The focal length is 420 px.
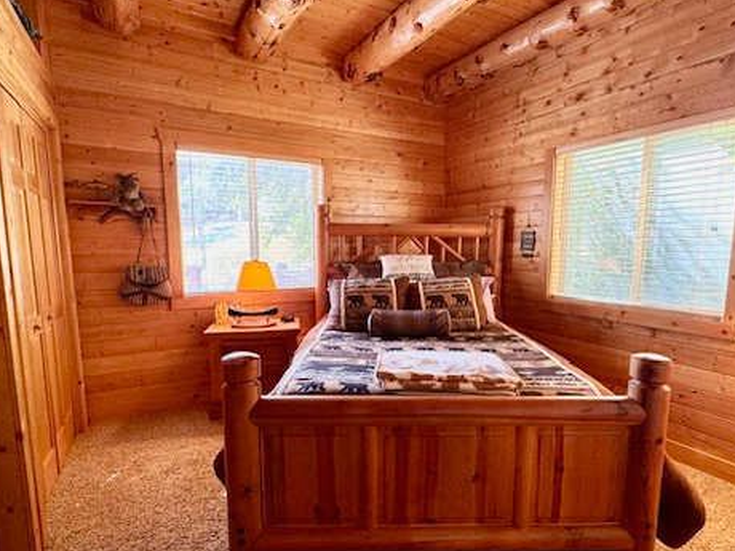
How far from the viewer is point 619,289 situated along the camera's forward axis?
2.70m

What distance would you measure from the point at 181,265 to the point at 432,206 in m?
2.35

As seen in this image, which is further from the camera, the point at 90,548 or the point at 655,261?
the point at 655,261

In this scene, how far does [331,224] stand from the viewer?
137 inches

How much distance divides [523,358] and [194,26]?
10.4 feet

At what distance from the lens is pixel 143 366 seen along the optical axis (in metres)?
3.11

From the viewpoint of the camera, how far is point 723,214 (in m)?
2.17

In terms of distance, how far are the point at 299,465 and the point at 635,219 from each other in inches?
97.5

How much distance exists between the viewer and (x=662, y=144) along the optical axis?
8.07 feet

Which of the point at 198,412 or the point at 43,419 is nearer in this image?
the point at 43,419

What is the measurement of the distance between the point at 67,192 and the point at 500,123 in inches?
128

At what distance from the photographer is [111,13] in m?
2.69

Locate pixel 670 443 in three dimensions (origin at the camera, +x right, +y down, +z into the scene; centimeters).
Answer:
(184, 102, 240)

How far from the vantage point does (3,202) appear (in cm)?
164

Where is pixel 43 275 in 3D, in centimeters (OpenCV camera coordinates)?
(-174, 1, 235)

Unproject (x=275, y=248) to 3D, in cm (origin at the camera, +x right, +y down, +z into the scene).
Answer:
(-75, -21, 356)

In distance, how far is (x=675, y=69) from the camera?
2371 millimetres

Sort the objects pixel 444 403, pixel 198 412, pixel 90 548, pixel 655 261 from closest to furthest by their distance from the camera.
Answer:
pixel 444 403, pixel 90 548, pixel 655 261, pixel 198 412

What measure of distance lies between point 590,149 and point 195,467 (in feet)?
10.5

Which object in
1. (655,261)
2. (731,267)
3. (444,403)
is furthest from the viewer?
(655,261)

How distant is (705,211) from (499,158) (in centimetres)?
165

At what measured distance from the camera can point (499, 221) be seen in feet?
11.3

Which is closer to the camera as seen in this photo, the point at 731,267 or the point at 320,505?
the point at 320,505
